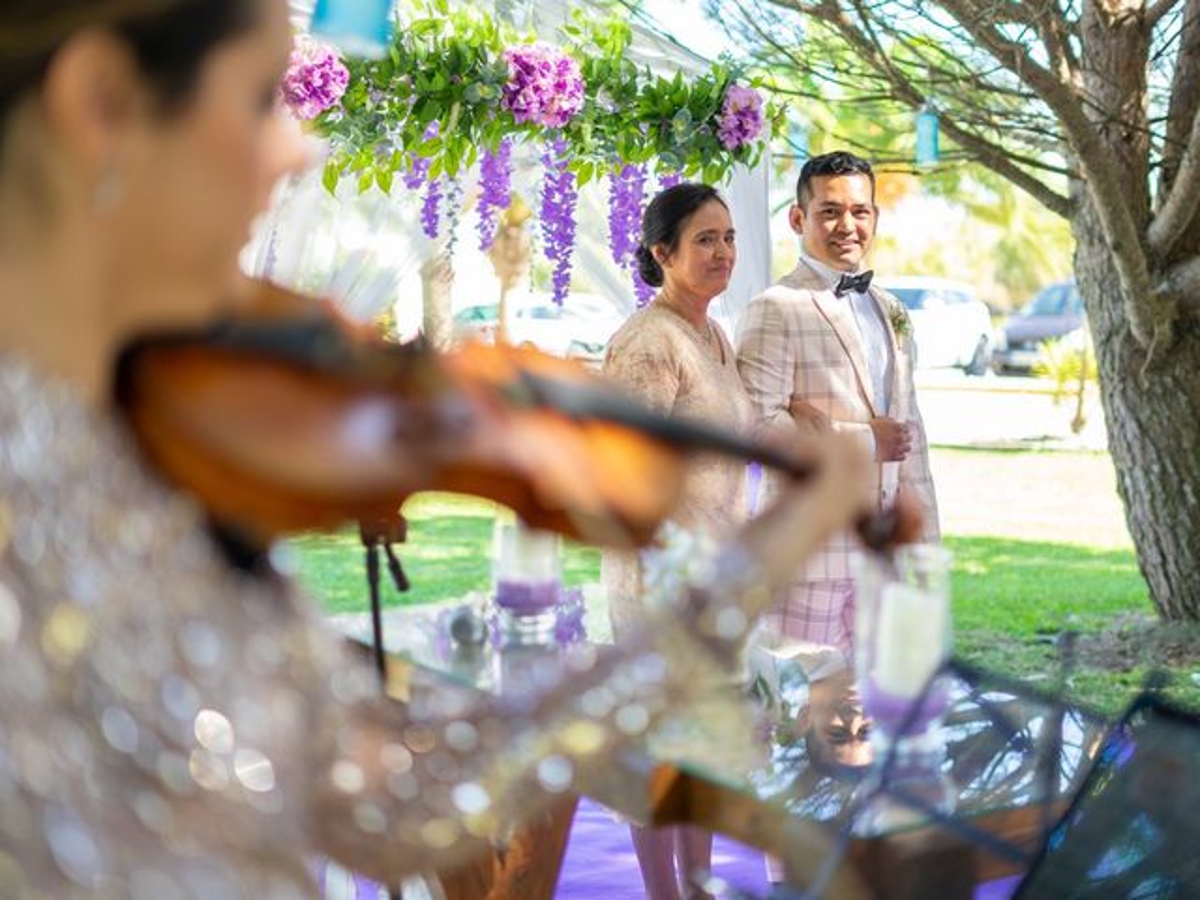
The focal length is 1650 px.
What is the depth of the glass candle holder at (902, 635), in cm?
206.4
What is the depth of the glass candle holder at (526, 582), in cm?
287.5
